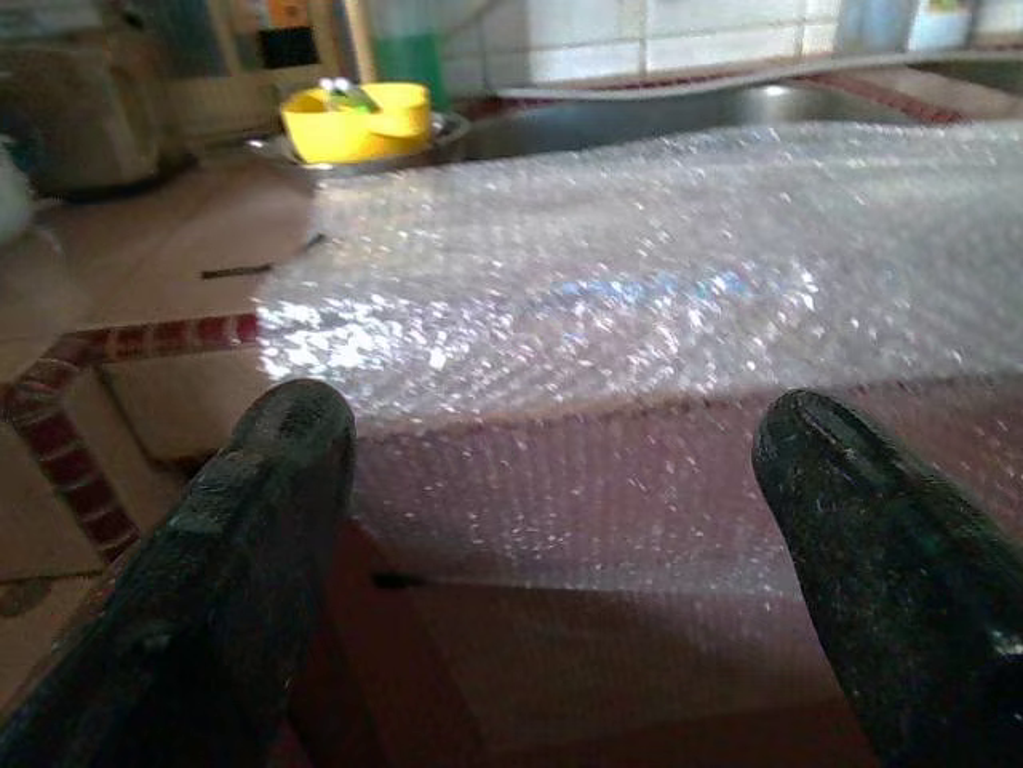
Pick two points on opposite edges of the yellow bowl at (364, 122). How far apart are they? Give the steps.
True span ≈ 10.1 cm
Opposite edges: (286, 130), (429, 117)
Span in pixels = √((429 − 286)² + (130 − 117)²) = 144 px
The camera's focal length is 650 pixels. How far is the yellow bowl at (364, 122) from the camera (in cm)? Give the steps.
Distance = focal length × true span ÷ span in pixels = 650 × 10.1 ÷ 144 = 45.6 cm
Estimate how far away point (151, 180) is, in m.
0.518
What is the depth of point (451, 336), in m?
0.294
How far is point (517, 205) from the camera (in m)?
0.364
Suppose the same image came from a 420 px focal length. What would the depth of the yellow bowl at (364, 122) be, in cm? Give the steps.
Distance = focal length × true span ÷ span in pixels = 420 × 10.1 ÷ 144 = 29.5 cm
